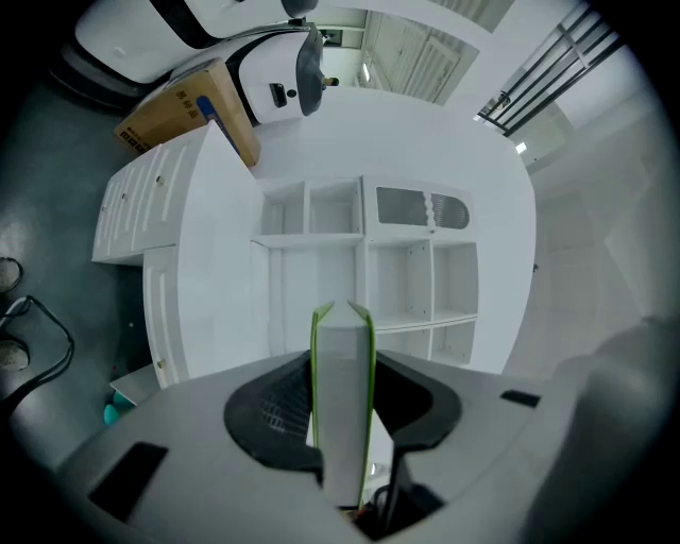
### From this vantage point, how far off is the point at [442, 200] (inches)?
28.3in

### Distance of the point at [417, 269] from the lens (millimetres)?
829mm

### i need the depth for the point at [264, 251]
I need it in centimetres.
79.3cm

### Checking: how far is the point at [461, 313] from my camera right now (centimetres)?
76.3cm

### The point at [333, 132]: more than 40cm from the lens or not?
yes

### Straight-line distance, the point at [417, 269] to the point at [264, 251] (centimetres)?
82.7cm

